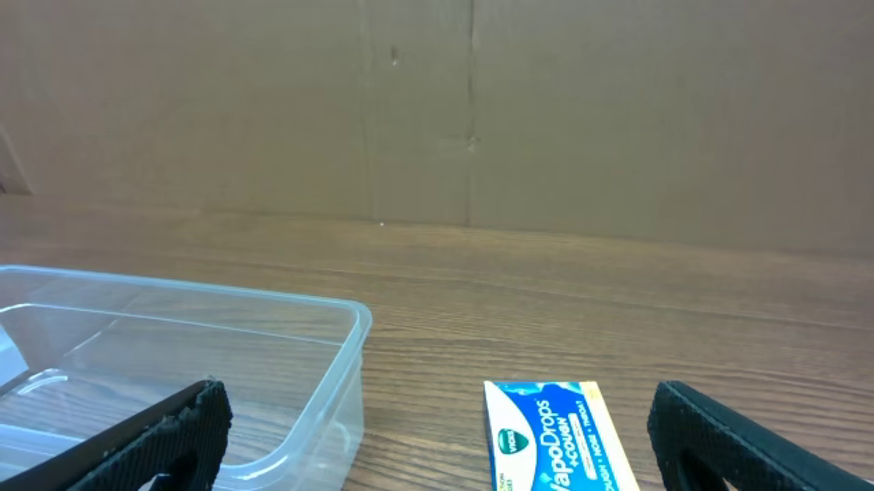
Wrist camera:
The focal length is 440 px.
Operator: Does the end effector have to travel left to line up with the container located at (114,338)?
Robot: Yes
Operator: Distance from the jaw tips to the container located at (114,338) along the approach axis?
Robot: It's 22.0 centimeters.
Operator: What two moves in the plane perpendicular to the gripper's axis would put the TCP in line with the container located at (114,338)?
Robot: Go 26.2 centimeters to the left and 14.8 centimeters down.
